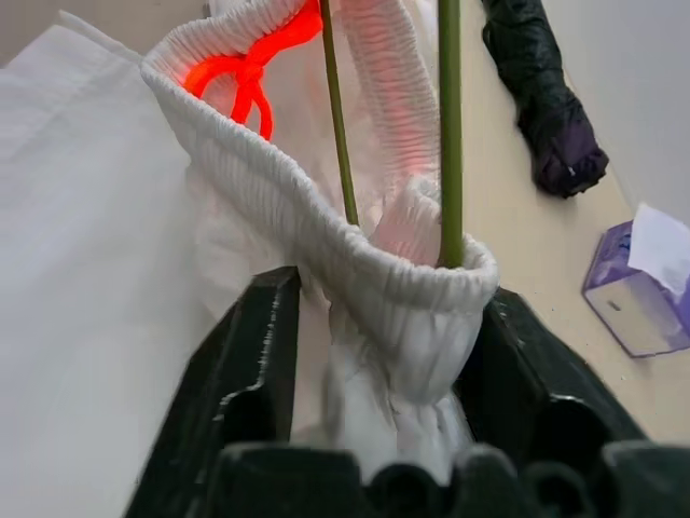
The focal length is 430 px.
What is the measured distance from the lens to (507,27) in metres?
0.486

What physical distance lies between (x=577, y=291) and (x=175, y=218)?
0.391 metres

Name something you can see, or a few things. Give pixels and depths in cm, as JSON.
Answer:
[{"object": "orange drawstring", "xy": [246, 71], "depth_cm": 12.8}]

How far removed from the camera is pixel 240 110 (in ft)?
0.447

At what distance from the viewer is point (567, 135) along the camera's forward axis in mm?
436

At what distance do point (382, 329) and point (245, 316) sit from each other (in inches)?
0.88

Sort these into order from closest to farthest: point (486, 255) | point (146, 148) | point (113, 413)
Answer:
point (486, 255) → point (113, 413) → point (146, 148)

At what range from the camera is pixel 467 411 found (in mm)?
73

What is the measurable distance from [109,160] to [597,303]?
0.439 meters

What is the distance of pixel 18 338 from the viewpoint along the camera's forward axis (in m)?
0.167

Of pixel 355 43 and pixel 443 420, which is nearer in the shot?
pixel 443 420

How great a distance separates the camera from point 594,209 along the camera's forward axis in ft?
1.684

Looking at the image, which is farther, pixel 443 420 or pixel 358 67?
pixel 358 67

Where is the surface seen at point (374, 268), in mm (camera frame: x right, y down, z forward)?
(5, 2, 65)

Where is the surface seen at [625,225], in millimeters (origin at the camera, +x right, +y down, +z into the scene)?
(318, -36, 474)

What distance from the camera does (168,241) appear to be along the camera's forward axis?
8.20 inches

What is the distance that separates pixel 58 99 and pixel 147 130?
43 mm

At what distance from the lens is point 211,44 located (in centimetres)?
12.1
